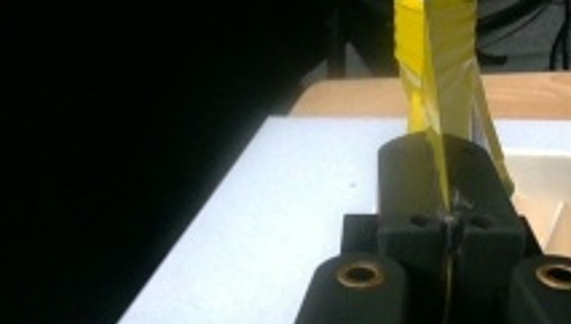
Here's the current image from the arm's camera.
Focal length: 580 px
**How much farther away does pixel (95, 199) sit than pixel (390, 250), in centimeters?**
77.9

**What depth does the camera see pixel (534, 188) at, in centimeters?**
31.1

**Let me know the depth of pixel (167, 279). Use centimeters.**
57.9

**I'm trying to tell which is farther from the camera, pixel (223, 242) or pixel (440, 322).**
pixel (223, 242)

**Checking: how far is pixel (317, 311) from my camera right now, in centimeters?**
6.8

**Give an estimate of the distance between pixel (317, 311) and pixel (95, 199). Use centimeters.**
83.7

